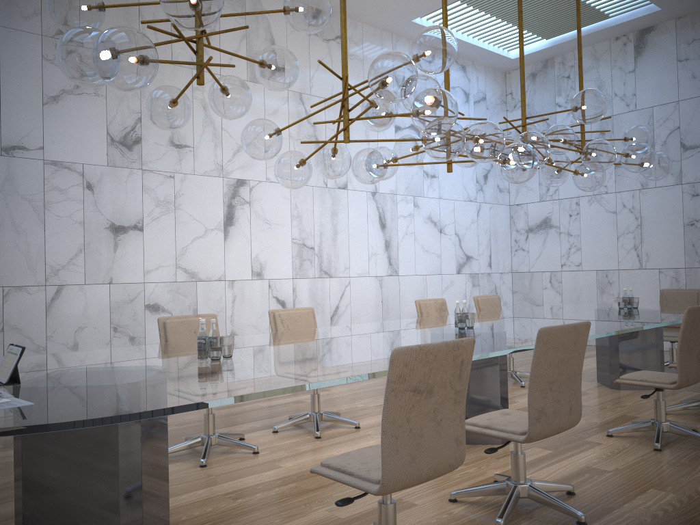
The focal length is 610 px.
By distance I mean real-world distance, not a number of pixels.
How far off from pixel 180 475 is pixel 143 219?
3.52 meters

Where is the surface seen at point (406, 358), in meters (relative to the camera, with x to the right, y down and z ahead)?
(0.21, 0.36, 2.29)

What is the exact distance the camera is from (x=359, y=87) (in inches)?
350

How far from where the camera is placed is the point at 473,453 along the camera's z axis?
13.9 ft

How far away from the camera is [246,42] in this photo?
763 cm

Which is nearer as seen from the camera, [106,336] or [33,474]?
[33,474]

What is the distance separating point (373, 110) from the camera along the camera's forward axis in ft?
14.7

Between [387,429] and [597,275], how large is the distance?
8.68 metres

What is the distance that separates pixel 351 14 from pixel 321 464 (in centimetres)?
745

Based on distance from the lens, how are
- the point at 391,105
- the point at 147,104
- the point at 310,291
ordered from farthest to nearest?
the point at 310,291
the point at 391,105
the point at 147,104

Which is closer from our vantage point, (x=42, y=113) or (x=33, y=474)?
(x=33, y=474)

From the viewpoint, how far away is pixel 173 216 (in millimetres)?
6914

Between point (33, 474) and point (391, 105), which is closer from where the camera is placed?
point (33, 474)

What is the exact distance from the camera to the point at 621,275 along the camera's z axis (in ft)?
31.9

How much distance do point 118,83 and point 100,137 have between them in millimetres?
4090

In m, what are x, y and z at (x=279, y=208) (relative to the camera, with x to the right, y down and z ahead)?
(-0.91, -0.71, 7.88)

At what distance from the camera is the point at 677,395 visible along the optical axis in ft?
19.6

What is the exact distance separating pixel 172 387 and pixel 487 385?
2684 millimetres

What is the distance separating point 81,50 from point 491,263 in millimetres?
8952

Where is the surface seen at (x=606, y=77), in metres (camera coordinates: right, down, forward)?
(4.19, -3.02, 9.89)

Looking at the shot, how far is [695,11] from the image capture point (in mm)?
8879

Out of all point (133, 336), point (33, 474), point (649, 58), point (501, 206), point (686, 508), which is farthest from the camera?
point (501, 206)

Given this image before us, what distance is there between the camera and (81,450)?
2614 mm
